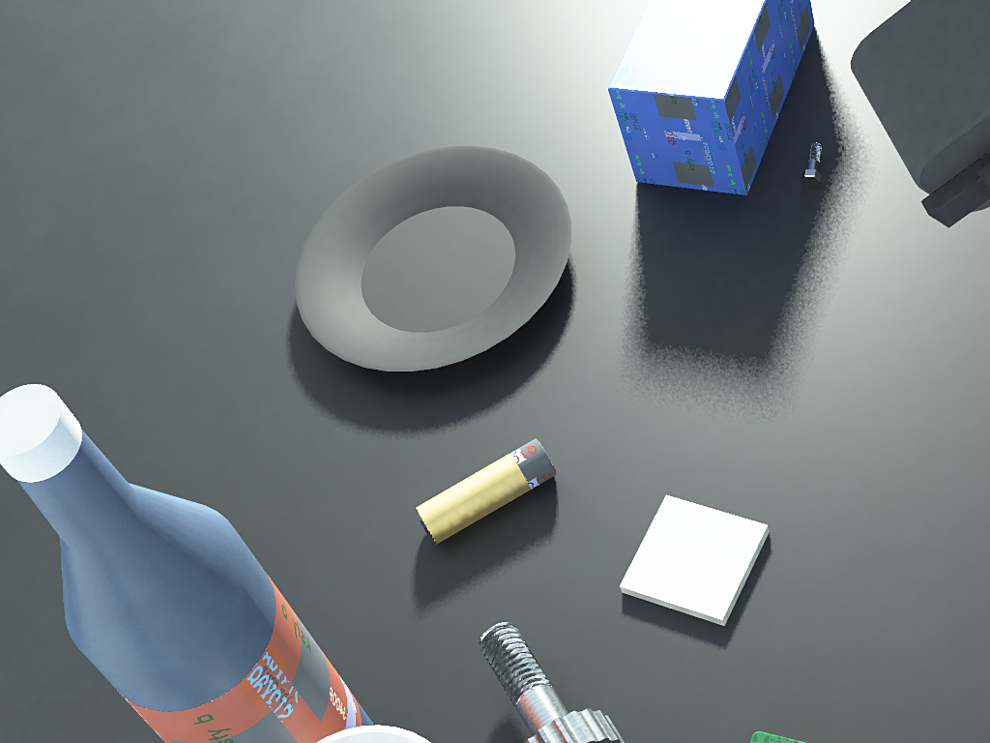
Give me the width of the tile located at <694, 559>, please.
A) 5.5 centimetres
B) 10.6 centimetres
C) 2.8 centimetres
A
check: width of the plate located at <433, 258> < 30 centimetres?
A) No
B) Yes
B
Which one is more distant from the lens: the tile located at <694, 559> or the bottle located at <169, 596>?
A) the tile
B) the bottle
A
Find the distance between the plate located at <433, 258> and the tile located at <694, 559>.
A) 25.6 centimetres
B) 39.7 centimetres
A
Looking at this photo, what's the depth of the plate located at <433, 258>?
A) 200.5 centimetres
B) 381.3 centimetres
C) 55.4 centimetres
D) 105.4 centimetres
D
